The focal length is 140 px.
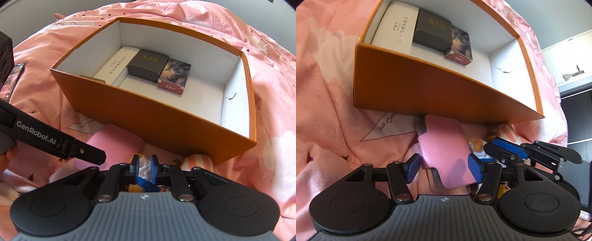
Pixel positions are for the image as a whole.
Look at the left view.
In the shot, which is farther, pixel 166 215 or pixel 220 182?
pixel 220 182

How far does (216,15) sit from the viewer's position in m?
0.41

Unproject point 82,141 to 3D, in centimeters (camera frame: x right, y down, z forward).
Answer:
(-11.6, 2.9, 23.7)

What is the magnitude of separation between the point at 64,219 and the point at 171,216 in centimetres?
4.3

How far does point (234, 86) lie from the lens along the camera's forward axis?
235 millimetres

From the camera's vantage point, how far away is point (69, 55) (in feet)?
0.61

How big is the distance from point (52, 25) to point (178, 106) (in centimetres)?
53.9

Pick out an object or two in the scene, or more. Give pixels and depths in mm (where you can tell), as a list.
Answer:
- orange box (166,118): 151 mm
- white case (118,67): 282 mm
- small plush toy (144,169)

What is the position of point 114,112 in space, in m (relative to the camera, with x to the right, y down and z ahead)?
(-0.045, -0.018, 0.192)

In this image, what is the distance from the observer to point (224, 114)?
25.0 cm

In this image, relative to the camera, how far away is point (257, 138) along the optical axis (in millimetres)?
177

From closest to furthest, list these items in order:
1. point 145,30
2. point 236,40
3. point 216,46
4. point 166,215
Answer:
point 166,215, point 216,46, point 145,30, point 236,40

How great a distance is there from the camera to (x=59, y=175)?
0.16 meters

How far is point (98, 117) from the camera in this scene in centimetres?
23.1

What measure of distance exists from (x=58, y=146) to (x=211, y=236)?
4.70 inches

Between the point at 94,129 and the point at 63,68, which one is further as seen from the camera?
the point at 94,129

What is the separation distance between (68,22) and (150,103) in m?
0.51

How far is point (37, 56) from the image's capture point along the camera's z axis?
0.681 feet
